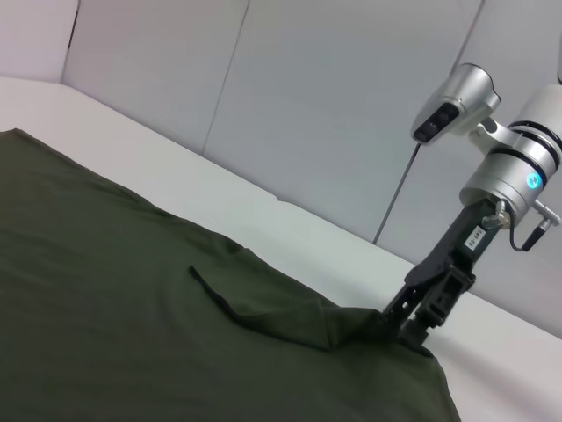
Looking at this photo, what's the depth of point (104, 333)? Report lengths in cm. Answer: 41.3 cm
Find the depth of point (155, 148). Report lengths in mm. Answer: 955 mm
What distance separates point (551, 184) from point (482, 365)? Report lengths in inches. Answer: 12.3 in
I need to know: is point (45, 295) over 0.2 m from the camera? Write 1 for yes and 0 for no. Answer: 1
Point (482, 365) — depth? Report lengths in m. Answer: 0.609 m
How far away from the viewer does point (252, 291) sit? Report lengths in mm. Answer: 567 mm
